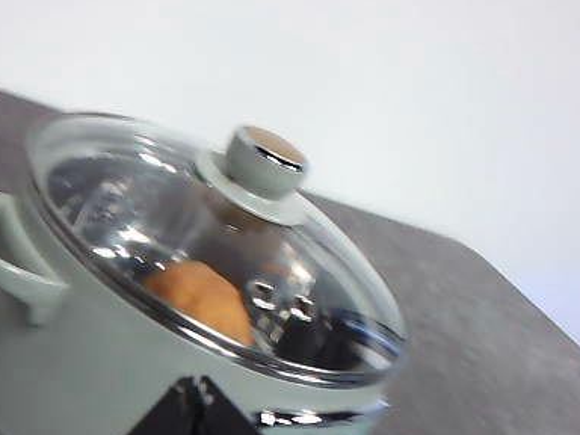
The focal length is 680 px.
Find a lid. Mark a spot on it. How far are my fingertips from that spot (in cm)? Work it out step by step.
Where the fingertips would meet: at (193, 398), depth ≈ 13.3 cm
Lid: at (215, 268), depth ≈ 40.8 cm
Forward = object depth − fingertip depth = 40.8 − 13.3 = 27.5 cm
Right of the fingertips ≈ 1.3 cm
Down from the fingertips ≈ -2.2 cm
Straight-line distance = √(forward² + right² + down²) = √(27.5² + 1.3² + (-2.2)²) = 27.6 cm
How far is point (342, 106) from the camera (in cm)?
99.2
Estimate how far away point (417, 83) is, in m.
1.007
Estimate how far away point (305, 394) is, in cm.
30.4
